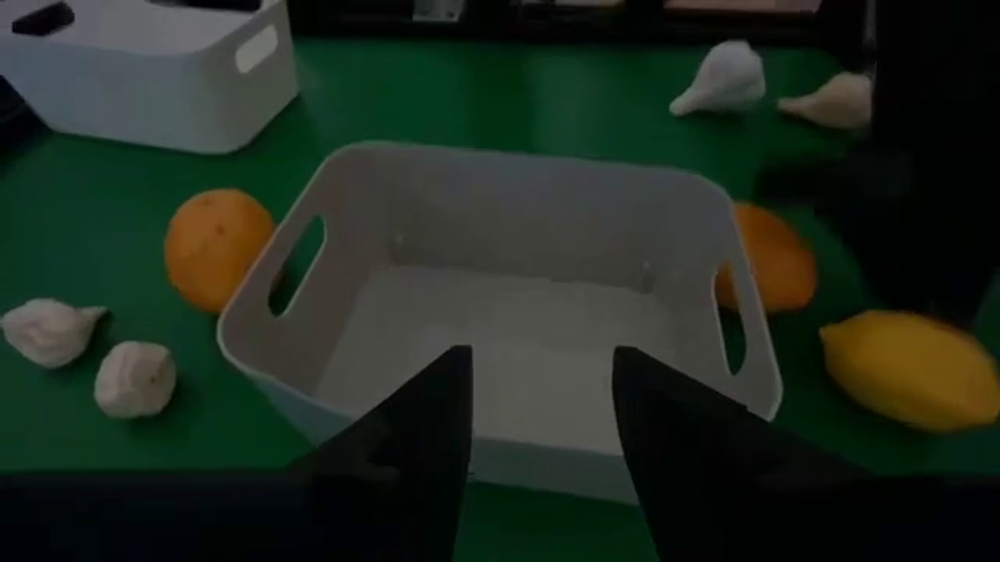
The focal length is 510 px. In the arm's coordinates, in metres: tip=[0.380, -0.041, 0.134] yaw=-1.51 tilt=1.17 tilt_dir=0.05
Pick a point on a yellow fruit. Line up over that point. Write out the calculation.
Yellow fruit: pixel (911, 366)
Going straight down, the gripper lands: below the image
Gap right in the image ≈ 0.179 m
Gap up in the image ≈ 0.074 m
Image right, in the arm's axes = (cos(yaw), sin(yaw)) = (cos(-1.51), sin(-1.51)) = (0.061, -0.998)
Image up, in the arm's axes = (-sin(yaw), cos(yaw)) = (0.998, 0.061)
Move = gap right * image right + gap up * image up = 0.179 * (0.061, -0.998) + 0.074 * (0.998, 0.061) = (0.085, -0.174) m
Goal = tip + move = (0.380, -0.041) + (0.085, -0.174) = (0.465, -0.215) m
Length of the move = sqrt(0.085^2 + (-0.174)^2) = 0.194 m
Lined up before moving (within 0.02 m)? 0.194 >= 0.02, so no
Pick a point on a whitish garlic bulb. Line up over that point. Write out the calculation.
Whitish garlic bulb: pixel (47, 327)
Going straight down, the gripper lands: below the image
Gap right in the image ≈ -0.238 m
Gap up in the image ≈ 0.103 m
Image right, in the arm's axes = (cos(yaw), sin(yaw)) = (cos(-1.51), sin(-1.51)) = (0.061, -0.998)
Image up, in the arm's axes = (-sin(yaw), cos(yaw)) = (0.998, 0.061)
Move = gap right * image right + gap up * image up = -0.238 * (0.061, -0.998) + 0.103 * (0.998, 0.061) = (0.088, 0.244) m
Goal = tip + move = (0.380, -0.041) + (0.088, 0.244) = (0.468, 0.203) m
Length of the move = sqrt(0.088^2 + 0.244^2) = 0.259 m
Lined up before moving (within 0.02 m)? 0.259 >= 0.02, so no
